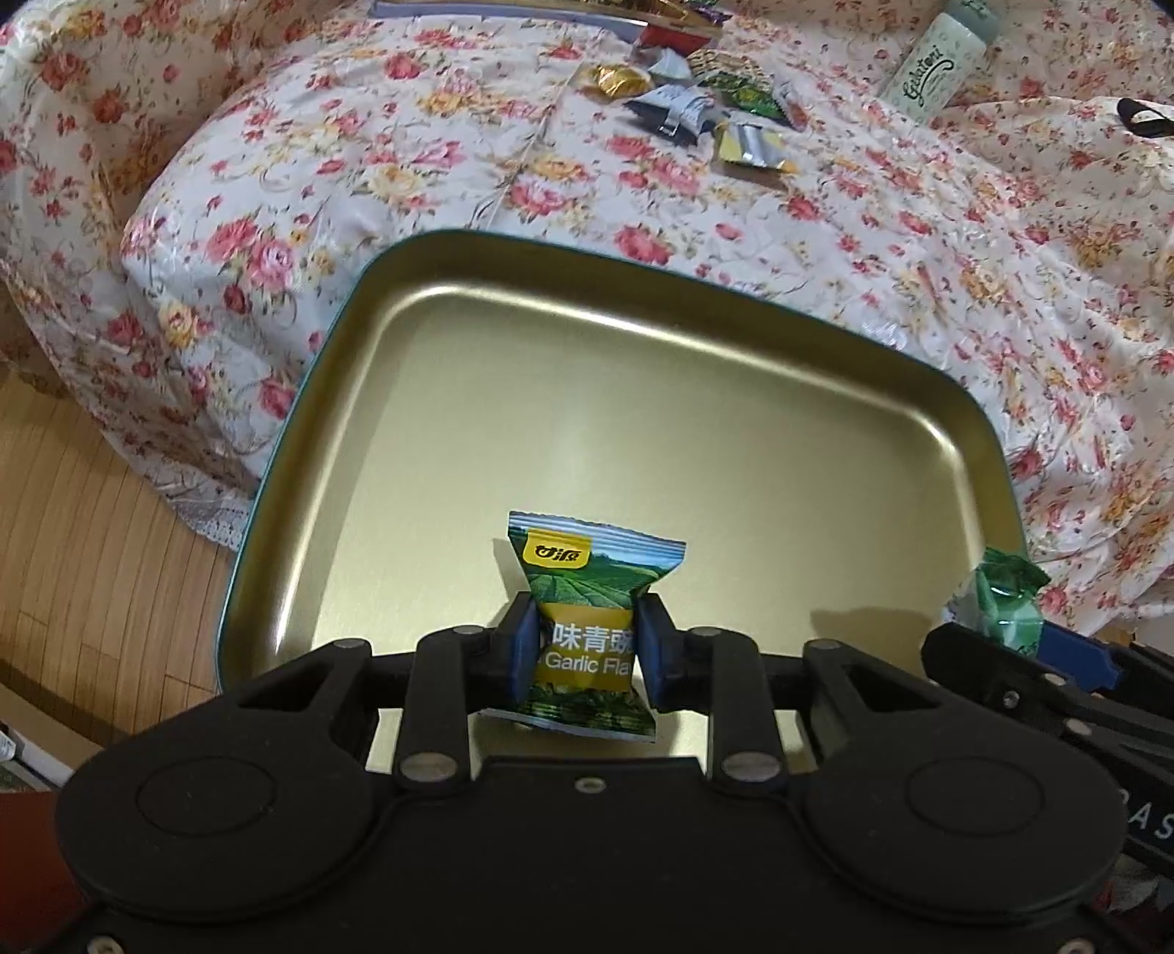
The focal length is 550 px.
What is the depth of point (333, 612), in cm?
16.9
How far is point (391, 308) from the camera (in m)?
0.216
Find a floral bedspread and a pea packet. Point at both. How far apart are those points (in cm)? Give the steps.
Floral bedspread: at (181, 260), depth: about 20.2 cm
Pea packet: at (585, 571), depth: about 14.7 cm
Difference in the image plane: about 24.6 cm
Depth difference = 20.2 - 14.7 = 5.5 cm
Straight-line distance = sqrt(difference in the image plane^2 + depth difference^2) = sqrt(24.6^2 + 5.5^2) = 25.2 cm
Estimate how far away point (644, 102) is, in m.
0.278
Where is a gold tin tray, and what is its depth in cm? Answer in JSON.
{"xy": [833, 485], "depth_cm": 23.2}
